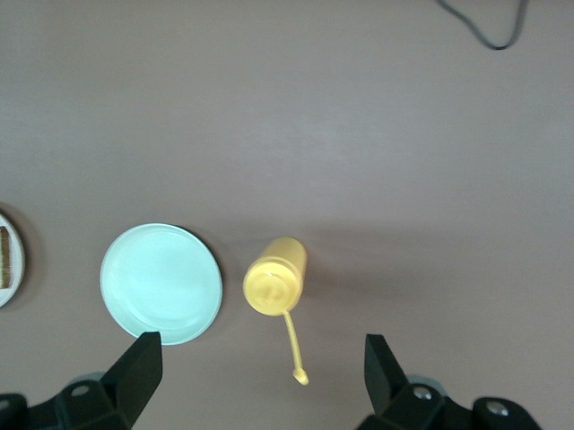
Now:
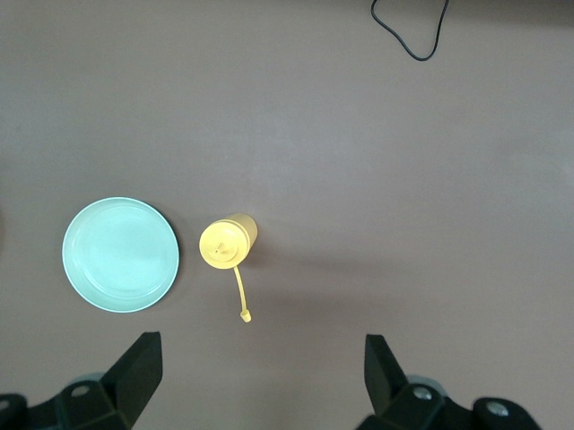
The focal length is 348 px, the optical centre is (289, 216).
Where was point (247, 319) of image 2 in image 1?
[304, 382]
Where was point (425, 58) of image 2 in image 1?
[503, 46]
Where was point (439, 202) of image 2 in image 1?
[521, 219]
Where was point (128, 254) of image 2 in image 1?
[168, 283]
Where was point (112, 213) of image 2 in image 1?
[149, 240]
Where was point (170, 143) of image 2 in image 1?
[208, 162]
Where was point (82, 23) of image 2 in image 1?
[109, 35]
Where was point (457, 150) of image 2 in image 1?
[544, 157]
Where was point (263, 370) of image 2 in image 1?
[315, 406]
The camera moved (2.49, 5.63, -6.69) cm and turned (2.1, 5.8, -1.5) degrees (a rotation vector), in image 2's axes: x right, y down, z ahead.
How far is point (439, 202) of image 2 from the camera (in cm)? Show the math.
In image 1: (521, 219)
Lens distortion: small
Without the rotation = (521, 219) rotated by (-2.1, -5.8, 1.5) degrees = (473, 237)
Disparity in y = 237 - 202 = 35 px
Pixels from centre = 237 - 216 = 21 px
Depth = (focal length * move down - pixels from centre * move ahead) / disparity = (348 * 5.63 - 21 * (-6.69)) / 35 = (1959.24 - (-140.49)) / 35 = 2099.73 / 35 = 60.0 cm
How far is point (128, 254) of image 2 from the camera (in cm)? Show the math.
In image 1: (168, 283)
Lens distortion: small
Without the rotation = (168, 283) rotated by (-2.1, -5.8, 1.5) degrees = (124, 296)
Disparity in y = 296 - 254 = 42 px
Pixels from centre = 296 - 216 = 80 px
Depth = (focal length * move down - pixels from centre * move ahead) / disparity = (348 * 5.63 - 80 * (-6.69)) / 42 = (1959.24 - (-535.2)) / 42 = 2494.44 / 42 = 59.4 cm
